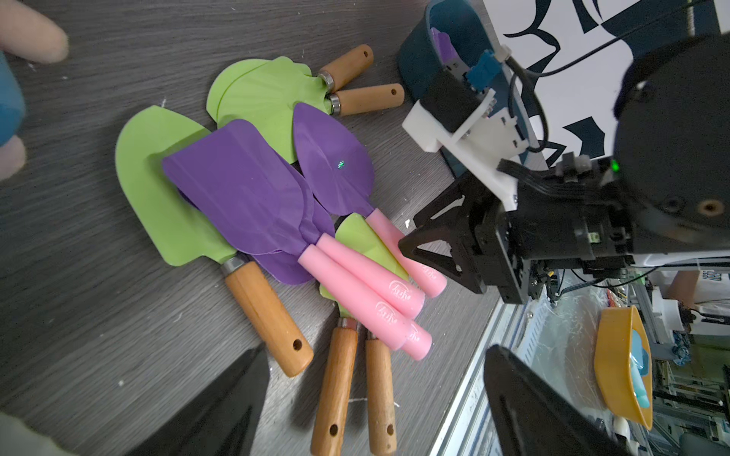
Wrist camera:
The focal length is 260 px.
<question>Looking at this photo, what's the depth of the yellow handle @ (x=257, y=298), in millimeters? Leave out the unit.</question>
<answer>169</answer>
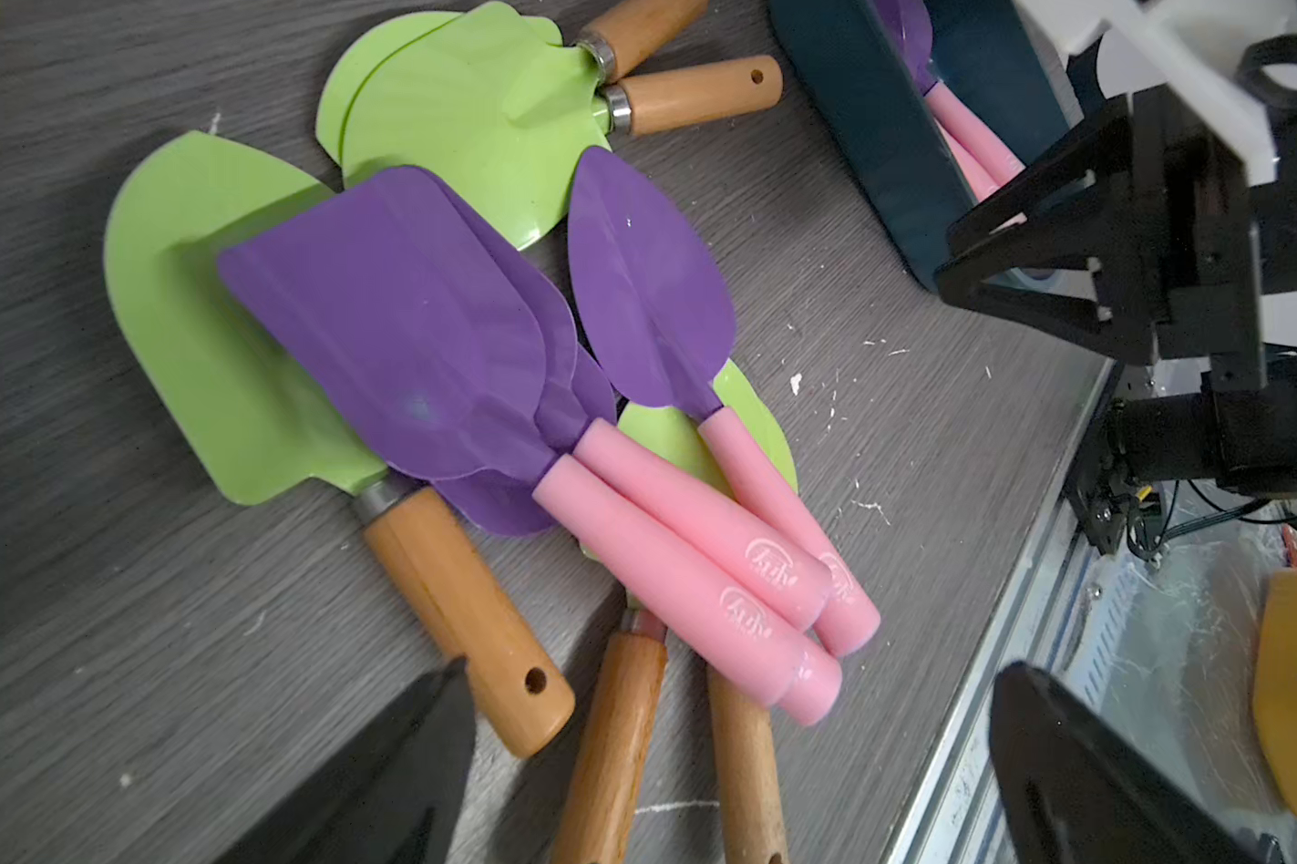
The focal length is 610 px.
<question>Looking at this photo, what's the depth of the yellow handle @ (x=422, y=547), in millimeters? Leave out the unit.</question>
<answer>174</answer>
